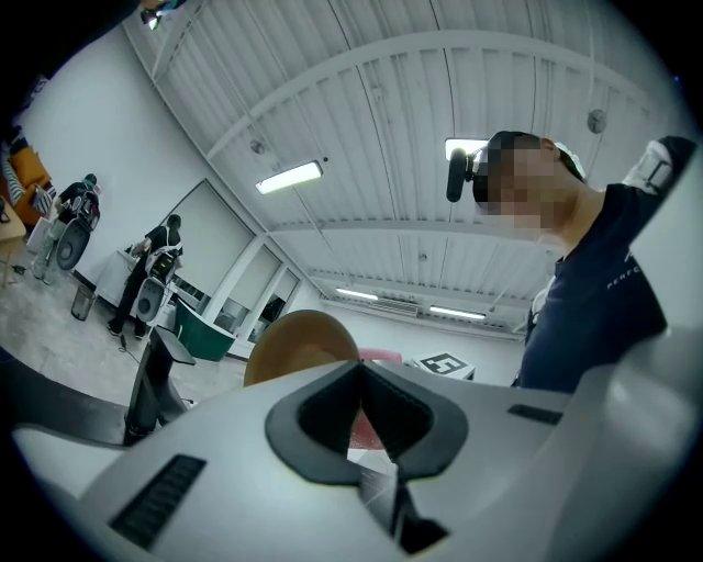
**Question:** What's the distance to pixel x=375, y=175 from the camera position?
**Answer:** Approximately 175 cm.

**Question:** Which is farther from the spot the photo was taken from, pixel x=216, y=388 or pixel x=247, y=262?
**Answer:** Pixel x=247, y=262.

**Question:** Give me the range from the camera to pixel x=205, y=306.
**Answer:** Approximately 265 cm.

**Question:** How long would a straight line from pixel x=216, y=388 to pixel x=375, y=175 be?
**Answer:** Approximately 331 cm.

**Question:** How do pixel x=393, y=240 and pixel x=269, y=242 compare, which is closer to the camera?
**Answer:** Pixel x=393, y=240.

